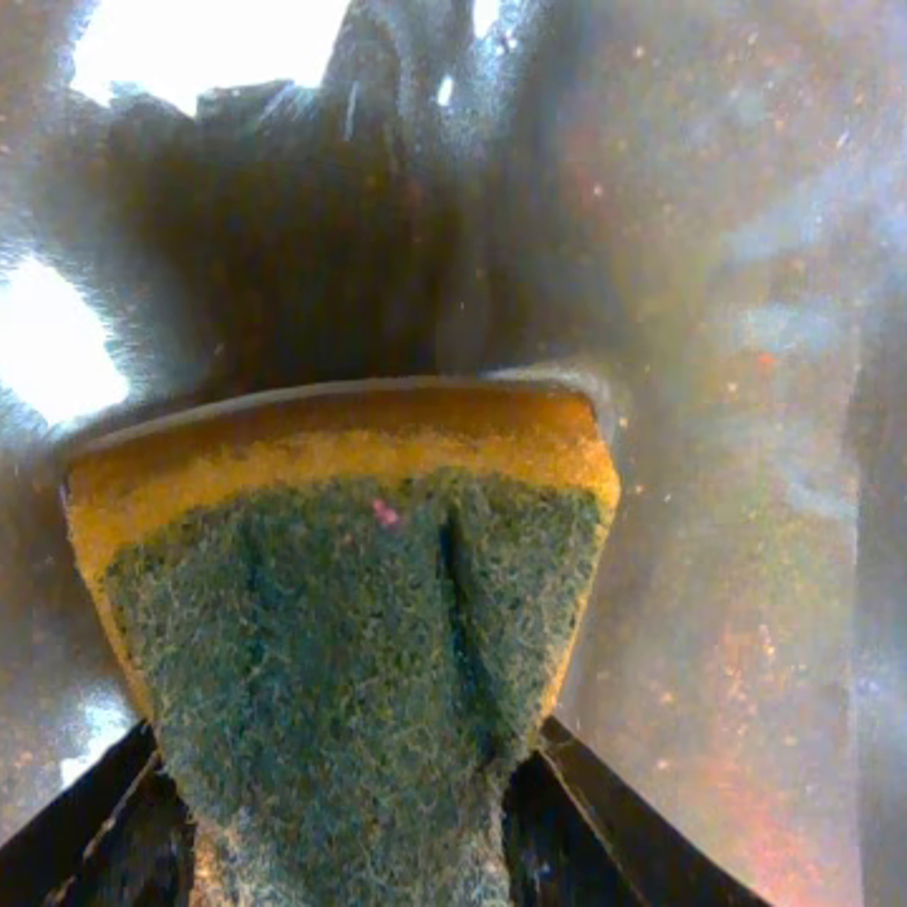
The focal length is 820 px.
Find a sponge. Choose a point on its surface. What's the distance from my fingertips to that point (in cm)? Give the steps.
Where the fingertips would meet: at (346, 750), depth ≈ 9.5 cm
Sponge: at (341, 542), depth ≈ 7.0 cm
Ahead = object depth - fingertip depth = 7.0 - 9.5 = -2.5 cm
Right of the fingertips ≈ 0.0 cm
Down from the fingertips ≈ -2.7 cm
Distance = sqrt(ahead^2 + right^2 + down^2) = sqrt((-2.5)^2 + 0.0^2 + (-2.7)^2) = 3.7 cm
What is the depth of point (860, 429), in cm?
9.8
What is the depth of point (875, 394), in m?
0.10
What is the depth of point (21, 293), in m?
0.09
